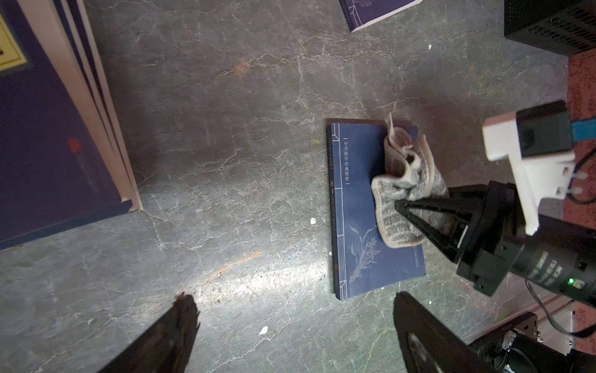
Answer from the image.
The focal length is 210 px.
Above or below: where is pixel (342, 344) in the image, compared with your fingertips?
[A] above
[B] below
[B] below
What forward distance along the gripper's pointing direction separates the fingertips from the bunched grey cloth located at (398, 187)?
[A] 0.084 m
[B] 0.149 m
[B] 0.149 m
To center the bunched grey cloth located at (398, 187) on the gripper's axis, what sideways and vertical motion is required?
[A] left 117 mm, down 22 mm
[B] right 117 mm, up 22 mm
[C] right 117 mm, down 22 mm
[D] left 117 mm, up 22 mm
[C] right 117 mm, down 22 mm
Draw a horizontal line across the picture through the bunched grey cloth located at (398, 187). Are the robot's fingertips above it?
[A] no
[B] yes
[A] no
